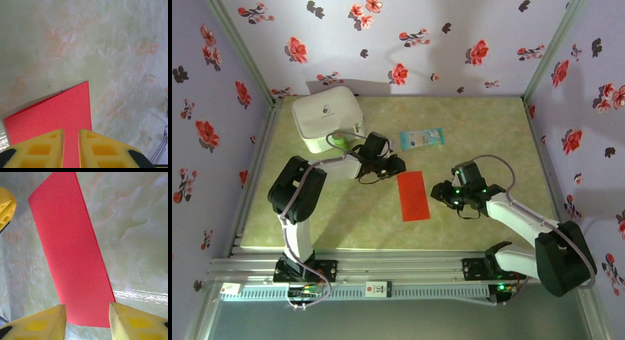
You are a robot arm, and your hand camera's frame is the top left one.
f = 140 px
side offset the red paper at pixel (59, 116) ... 12 mm to the left
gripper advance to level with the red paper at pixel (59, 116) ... 37 mm
